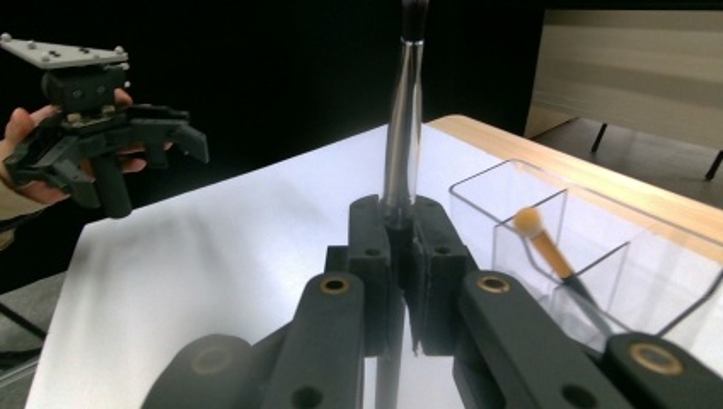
In the real scene, the spot at (80, 118) and the spot at (510, 249) are separated by 0.358 m, point to point.
Given the spot at (572, 297) and the spot at (80, 118), the farther one from the lens is the spot at (80, 118).
Subtracting the depth of the spot at (510, 249) from that of the spot at (565, 40) gives 1.208 m.
Between the spot at (604, 188) and the spot at (173, 130), the one more in the foreground is the spot at (173, 130).
A string stretched from the spot at (173, 130) to the spot at (442, 242) would measure 0.347 m.
Relative to the camera, the spot at (442, 242) sits at a depth of 0.080 m.
